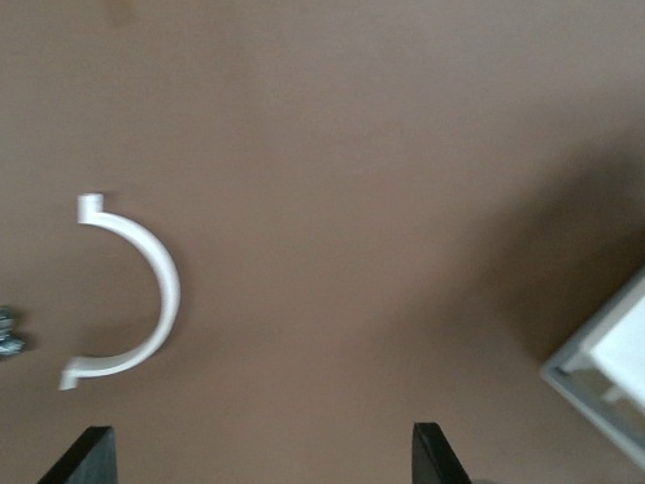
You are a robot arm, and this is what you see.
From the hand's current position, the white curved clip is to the left.
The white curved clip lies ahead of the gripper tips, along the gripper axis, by 30.4 cm.
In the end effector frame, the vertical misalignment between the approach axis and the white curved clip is 7.4 cm up.
